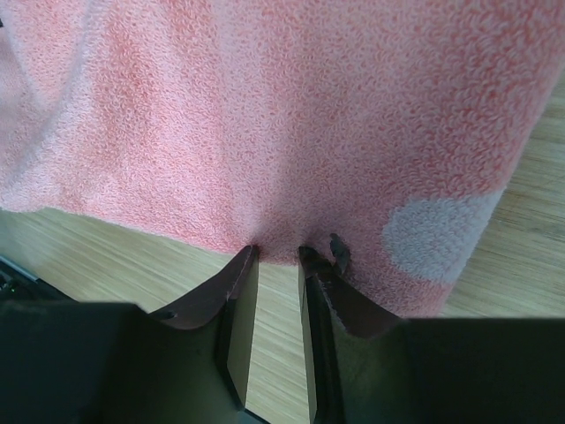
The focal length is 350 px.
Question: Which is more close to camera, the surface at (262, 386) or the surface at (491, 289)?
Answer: the surface at (491, 289)

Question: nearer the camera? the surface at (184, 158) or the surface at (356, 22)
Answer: the surface at (356, 22)

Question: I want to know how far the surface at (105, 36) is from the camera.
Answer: 12.5cm

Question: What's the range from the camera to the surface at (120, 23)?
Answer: 12.0cm

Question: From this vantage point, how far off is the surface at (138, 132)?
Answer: 13.6cm

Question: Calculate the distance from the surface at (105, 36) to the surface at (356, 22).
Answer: 9.5cm

